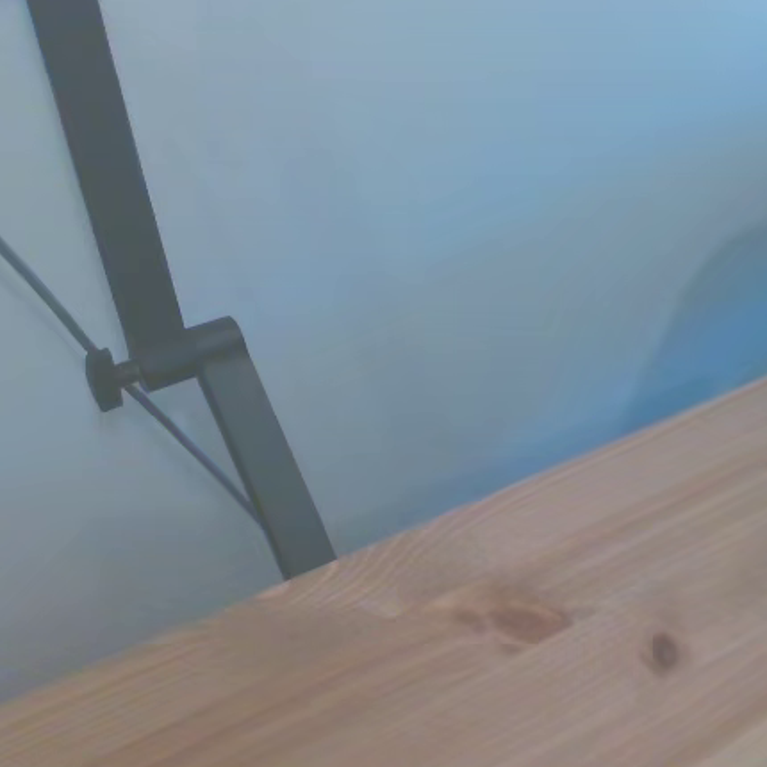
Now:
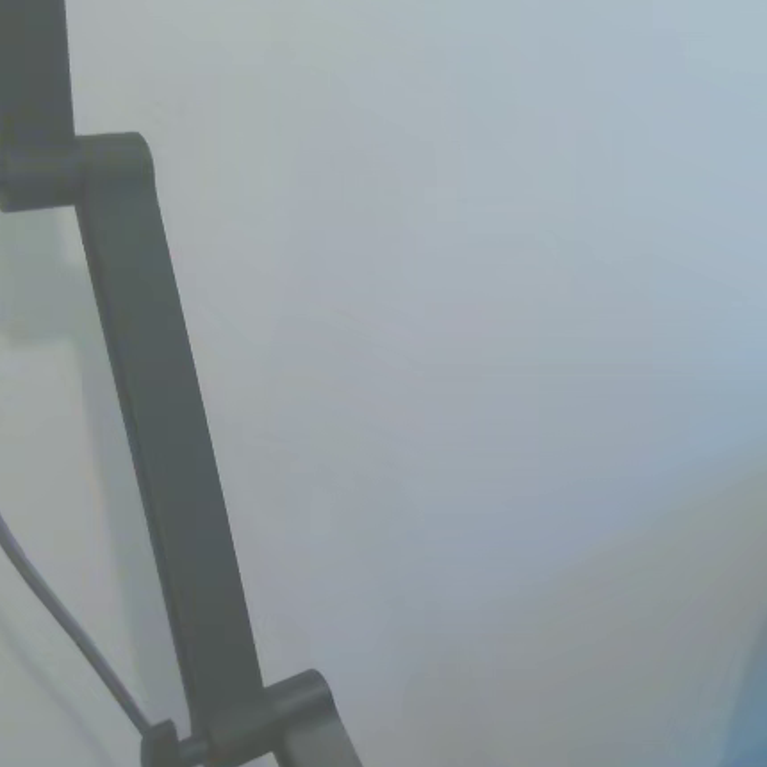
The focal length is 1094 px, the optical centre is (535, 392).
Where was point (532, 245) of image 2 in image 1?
out of view
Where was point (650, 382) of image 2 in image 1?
[588, 48]
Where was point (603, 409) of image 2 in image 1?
[537, 71]
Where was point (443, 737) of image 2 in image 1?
[362, 338]
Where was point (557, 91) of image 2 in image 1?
out of view
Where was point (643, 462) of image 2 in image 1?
[573, 124]
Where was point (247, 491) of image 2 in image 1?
[178, 118]
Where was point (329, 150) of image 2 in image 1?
out of view
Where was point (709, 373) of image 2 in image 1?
[652, 43]
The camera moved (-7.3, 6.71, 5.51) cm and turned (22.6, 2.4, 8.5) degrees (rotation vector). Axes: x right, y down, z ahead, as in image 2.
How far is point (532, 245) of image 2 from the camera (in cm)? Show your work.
Same point in image 1: out of view, so can't triangulate
Estimated depth ~ 54.9 cm
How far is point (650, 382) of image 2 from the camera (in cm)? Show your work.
Same point in image 1: (588, 48)
Lens distortion: small
Without the rotation = (588, 48) rotated by (-22.6, -2.4, -8.5) degrees = (523, 489)
Disparity in x = 523 - 650 = -127 px
Pixels from centre = 523 - 535 = -12 px
Depth = (focal length * move right - pixels from centre * move ahead) / disparity = (1094 * (-7.3) - (-12) * 5.51) / (-127) = (-7986.2 - (-66.12)) / (-127) = -7920.08 / (-127) = 62.4 cm
